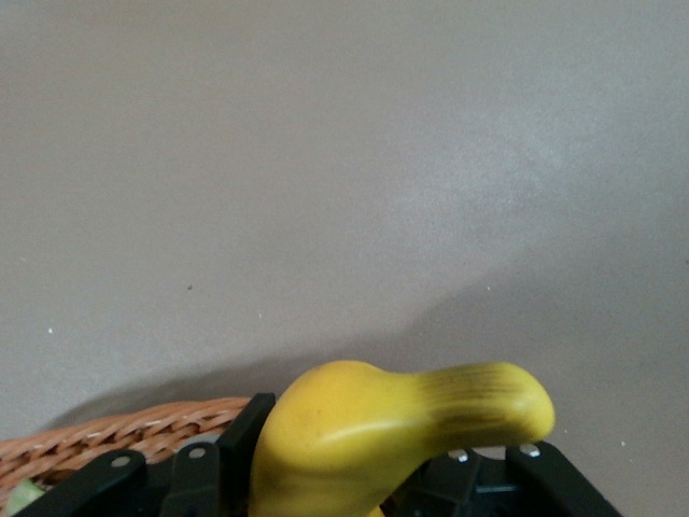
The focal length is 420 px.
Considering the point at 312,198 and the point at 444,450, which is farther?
the point at 312,198

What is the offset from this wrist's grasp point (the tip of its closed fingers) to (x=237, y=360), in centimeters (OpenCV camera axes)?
(-5.0, -0.4, 6.9)

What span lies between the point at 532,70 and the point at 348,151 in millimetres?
117

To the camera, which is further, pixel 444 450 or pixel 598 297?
pixel 598 297

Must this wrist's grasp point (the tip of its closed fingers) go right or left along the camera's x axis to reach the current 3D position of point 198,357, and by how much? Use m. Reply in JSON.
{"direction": "left", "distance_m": 0.073}

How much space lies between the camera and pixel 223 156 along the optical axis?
9.61 inches

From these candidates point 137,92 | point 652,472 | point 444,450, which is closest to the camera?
point 444,450

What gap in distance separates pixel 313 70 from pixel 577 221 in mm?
174

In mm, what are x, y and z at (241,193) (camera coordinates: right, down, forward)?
(-61, -39, 241)

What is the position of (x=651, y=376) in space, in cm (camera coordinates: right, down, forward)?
(16.2, 6.2, 22.0)

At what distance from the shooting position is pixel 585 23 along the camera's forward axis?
9.48 inches

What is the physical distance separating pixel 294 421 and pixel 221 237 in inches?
5.94

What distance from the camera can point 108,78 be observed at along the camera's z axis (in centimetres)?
25.2

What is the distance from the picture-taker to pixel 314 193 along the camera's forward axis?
9.42 inches

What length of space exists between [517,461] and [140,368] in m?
0.208

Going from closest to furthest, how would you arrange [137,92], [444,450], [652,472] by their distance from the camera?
1. [444,450]
2. [652,472]
3. [137,92]

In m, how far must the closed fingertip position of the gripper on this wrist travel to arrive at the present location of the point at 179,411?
0.057

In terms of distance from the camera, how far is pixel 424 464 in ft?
0.363

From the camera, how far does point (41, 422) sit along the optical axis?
0.235m

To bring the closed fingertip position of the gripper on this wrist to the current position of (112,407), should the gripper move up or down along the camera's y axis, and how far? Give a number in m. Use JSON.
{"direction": "down", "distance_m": 0.024}

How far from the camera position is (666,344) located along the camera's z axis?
0.724 feet

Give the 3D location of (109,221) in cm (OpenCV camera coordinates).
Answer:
(-14.0, -2.3, 24.4)

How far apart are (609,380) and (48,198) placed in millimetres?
335

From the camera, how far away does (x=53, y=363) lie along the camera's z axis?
0.779 ft

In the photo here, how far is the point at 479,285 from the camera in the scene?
0.752ft

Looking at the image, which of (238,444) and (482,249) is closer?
(238,444)

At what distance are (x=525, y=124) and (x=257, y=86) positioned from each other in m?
0.158
